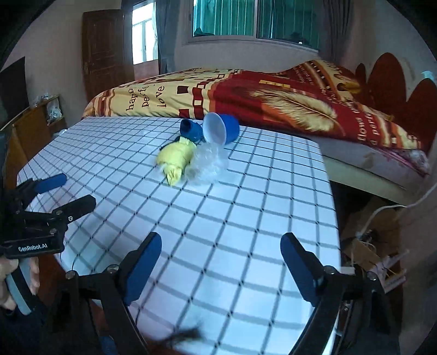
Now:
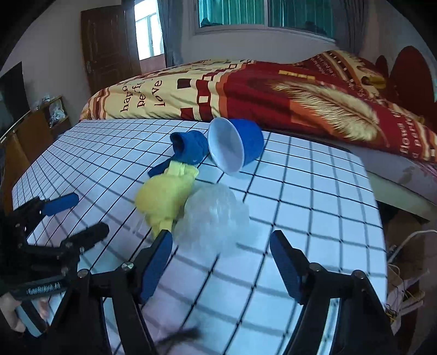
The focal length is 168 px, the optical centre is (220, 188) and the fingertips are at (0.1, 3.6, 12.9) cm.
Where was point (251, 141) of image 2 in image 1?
[232, 128]
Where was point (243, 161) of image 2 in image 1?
[225, 139]
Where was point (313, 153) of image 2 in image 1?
[277, 139]
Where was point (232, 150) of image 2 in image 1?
[218, 135]
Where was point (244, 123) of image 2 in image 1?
[228, 117]
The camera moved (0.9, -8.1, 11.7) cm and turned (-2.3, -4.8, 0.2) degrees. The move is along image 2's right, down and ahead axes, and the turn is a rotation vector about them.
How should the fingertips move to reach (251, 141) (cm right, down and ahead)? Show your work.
In image 1: (232, 128)
Lens distortion: too large to triangulate
Estimated depth ≈ 21.4 cm
Right of the camera ≈ 4.1 cm
Down from the camera ≈ -6.2 cm
Offset = (right, down, depth) − fingertips = (4.1, -6.2, 21.4) − (0.1, 3.6, 12.9) = (4.0, -9.8, 8.5) cm
Between the fingers? no
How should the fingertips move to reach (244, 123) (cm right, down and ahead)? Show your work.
In image 1: (228, 117)
Lens distortion: too large to triangulate
Estimated depth ≈ 21.7 cm
Right of the camera ≈ 3.3 cm
Down from the camera ≈ -8.9 cm
Offset = (right, down, depth) − fingertips = (3.3, -8.9, 21.7) − (0.1, 3.6, 12.9) = (3.2, -12.5, 8.8) cm
Between the fingers? no
